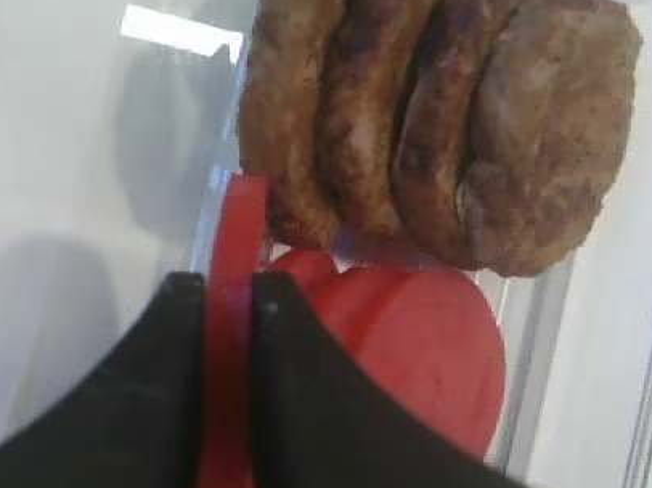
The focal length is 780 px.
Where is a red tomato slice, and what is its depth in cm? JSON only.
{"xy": [310, 267], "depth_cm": 22.0}
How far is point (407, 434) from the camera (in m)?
0.07
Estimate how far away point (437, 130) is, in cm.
21.0
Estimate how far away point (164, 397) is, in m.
0.08
